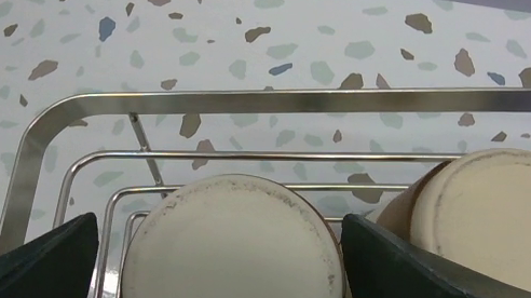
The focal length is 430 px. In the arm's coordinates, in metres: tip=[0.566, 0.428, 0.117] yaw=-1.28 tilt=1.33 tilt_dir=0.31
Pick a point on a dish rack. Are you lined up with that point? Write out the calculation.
Dish rack: pixel (443, 99)
Where the gripper would land if lowered vertically: (218, 225)
Offset right in the picture ≈ 0.077 m
Offset up in the picture ≈ 0.035 m
Picture right, in the arm's axes = (cos(yaw), sin(yaw)) = (cos(-1.28), sin(-1.28)) = (0.287, -0.958)
Picture up, in the arm's axes = (-sin(yaw), cos(yaw)) = (0.958, 0.287)
Move = offset right × picture right + offset up × picture up = 0.077 × (0.287, -0.958) + 0.035 × (0.958, 0.287) = (0.056, -0.064) m
New position = tip + move = (0.566, 0.428) + (0.056, -0.064) = (0.622, 0.364) m
Distance to move = √(0.056² + (-0.064)²) = 0.085 m
Lined up (within 0.02 m)? 0.085 ≥ 0.02, so no
